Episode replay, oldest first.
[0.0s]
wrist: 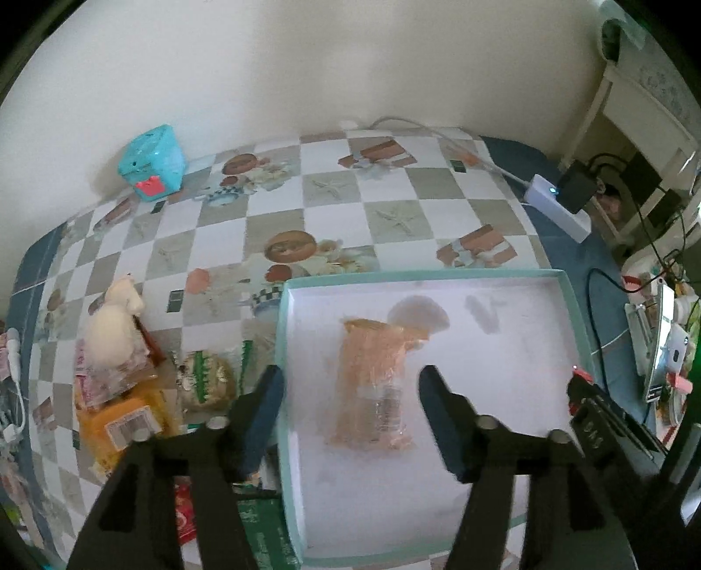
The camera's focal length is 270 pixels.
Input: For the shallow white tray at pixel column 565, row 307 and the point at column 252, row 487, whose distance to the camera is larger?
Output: shallow white tray at pixel column 565, row 307
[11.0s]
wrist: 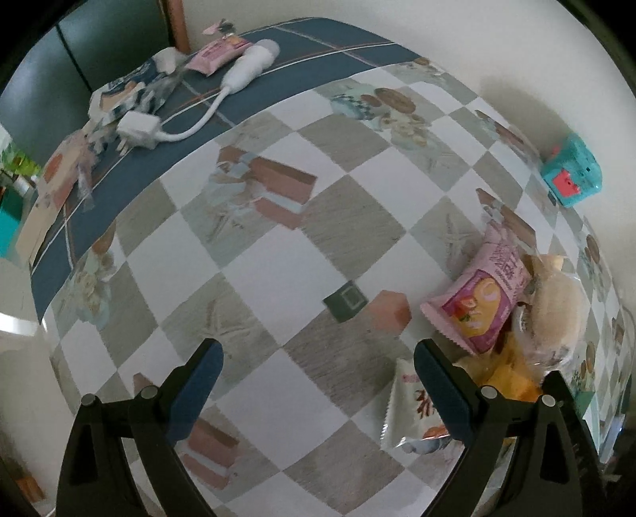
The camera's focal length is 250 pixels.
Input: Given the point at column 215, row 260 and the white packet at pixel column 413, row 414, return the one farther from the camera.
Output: point at column 215, row 260
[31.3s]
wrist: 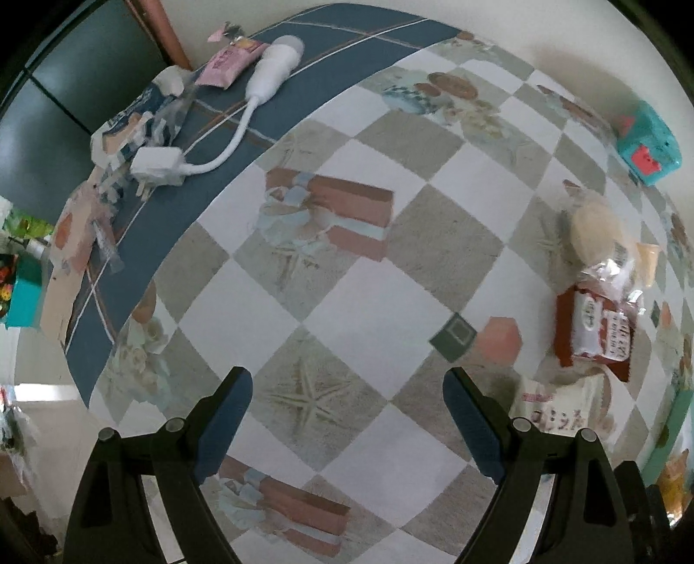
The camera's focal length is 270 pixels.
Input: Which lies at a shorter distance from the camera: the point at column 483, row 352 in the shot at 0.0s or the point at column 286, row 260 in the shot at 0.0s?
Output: point at column 483, row 352 in the shot at 0.0s
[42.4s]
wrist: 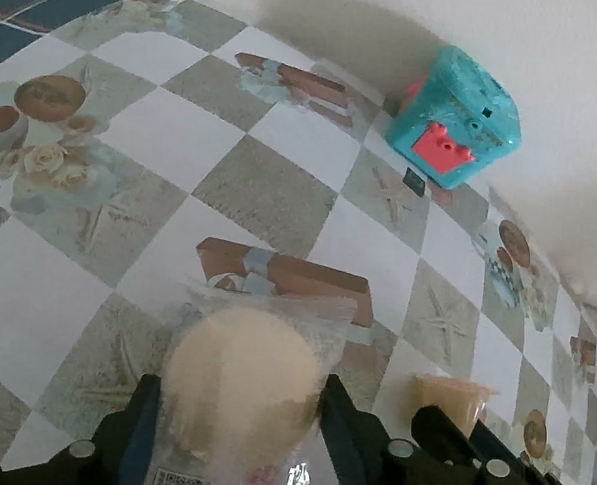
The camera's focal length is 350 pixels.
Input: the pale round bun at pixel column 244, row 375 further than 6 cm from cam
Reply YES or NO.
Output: YES
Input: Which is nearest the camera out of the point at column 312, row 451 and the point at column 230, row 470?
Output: point at column 230, row 470
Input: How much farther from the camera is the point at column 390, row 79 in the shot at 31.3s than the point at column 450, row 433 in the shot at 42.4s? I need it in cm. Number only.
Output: 6.0
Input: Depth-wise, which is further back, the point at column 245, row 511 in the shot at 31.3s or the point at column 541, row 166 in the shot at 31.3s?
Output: point at column 541, row 166 in the shot at 31.3s
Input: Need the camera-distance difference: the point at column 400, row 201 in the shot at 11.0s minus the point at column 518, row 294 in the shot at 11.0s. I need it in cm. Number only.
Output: 4.9
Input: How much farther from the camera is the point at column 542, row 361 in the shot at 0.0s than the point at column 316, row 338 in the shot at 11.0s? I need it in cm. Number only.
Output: 6.2
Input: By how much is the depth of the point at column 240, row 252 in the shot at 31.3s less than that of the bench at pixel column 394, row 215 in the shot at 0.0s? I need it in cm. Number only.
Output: 11.7
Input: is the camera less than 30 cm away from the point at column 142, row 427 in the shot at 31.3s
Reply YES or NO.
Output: YES
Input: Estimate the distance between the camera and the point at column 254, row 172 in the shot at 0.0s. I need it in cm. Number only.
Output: 31.2
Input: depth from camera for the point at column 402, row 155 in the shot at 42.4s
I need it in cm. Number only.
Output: 26.5
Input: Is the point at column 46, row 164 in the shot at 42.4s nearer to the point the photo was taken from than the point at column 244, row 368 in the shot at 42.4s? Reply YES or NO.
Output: NO
